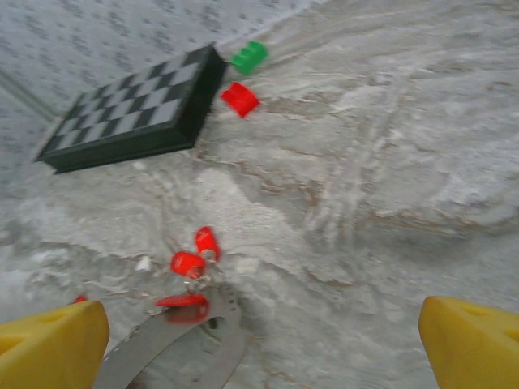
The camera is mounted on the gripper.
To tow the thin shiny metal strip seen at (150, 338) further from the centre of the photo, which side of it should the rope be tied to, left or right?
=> left
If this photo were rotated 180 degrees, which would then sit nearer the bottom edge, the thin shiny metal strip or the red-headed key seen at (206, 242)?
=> the red-headed key
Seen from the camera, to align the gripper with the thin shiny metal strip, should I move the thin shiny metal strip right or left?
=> right
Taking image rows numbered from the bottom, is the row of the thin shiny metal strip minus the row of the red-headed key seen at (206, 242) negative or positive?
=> negative
